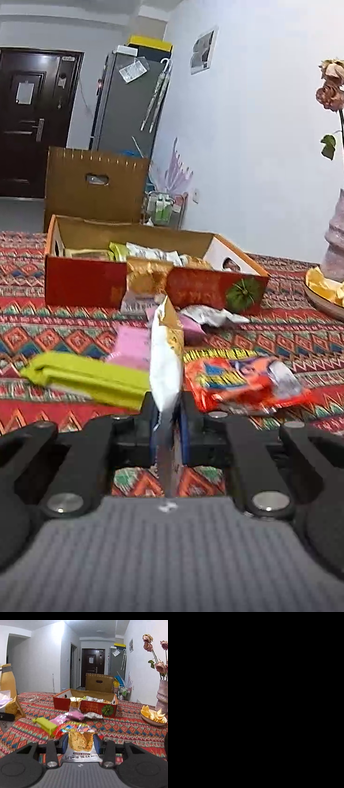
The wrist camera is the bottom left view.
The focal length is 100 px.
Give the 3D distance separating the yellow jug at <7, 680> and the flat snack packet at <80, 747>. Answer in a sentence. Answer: distance from the yellow jug at <7, 680> to the flat snack packet at <80, 747> is roughly 27.4 inches
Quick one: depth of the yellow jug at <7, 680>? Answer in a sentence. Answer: In camera coordinates, the yellow jug at <7, 680> has a depth of 19.9 inches.
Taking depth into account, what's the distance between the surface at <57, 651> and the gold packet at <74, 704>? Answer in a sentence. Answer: A string stretched from the surface at <57, 651> to the gold packet at <74, 704> would measure 108.1 inches.
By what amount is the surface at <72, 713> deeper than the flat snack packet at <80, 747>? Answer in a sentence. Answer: With the flat snack packet at <80, 747> set to zero depth, the surface at <72, 713> sits at 10.7 inches.
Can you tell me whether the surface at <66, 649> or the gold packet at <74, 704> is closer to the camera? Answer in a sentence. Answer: Between the surface at <66, 649> and the gold packet at <74, 704>, the one that comes first in depth is the gold packet at <74, 704>.
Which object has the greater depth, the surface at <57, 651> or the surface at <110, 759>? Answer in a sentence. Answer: In this photo, of the surface at <57, 651> and the surface at <110, 759>, the more distant one is the surface at <57, 651>.
